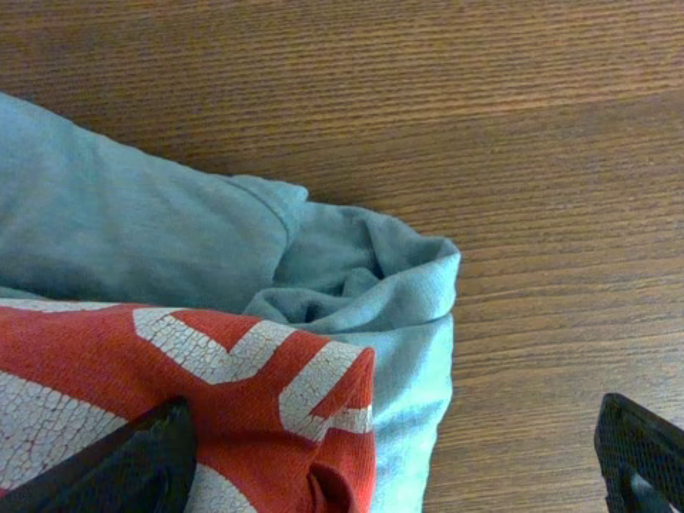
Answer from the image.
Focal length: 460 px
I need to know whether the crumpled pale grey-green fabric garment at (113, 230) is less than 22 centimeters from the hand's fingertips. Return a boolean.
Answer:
True
